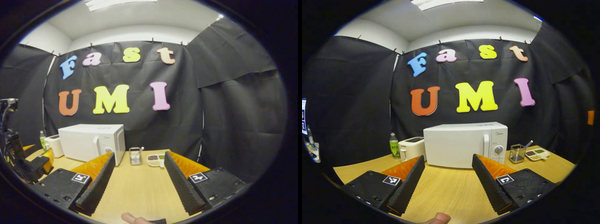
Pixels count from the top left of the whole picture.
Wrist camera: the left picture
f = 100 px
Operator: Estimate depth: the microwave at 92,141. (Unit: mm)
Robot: Somewhere near 483 mm.
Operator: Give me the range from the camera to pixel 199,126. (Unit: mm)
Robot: Its depth is about 912 mm.
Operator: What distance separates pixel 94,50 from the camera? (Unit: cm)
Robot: Close to 86.3 cm.
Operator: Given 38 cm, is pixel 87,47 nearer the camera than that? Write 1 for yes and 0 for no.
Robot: 0
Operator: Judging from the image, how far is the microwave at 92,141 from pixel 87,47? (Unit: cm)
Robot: Just about 126.9 cm.
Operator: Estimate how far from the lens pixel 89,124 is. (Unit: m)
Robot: Roughly 0.834 m.
